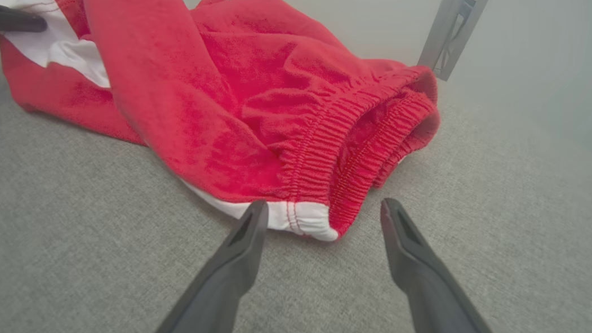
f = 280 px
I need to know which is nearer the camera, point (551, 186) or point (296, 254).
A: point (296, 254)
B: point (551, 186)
A: point (296, 254)

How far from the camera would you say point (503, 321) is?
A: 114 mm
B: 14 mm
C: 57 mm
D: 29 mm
A: 114 mm

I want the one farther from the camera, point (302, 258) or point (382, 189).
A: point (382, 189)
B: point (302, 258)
A: point (382, 189)

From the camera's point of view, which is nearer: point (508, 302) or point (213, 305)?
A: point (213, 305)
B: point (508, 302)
A: point (213, 305)

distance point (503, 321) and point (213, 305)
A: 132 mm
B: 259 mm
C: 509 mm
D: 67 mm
A: 132 mm

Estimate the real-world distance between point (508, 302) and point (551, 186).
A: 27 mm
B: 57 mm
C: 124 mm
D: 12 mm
C: 124 mm

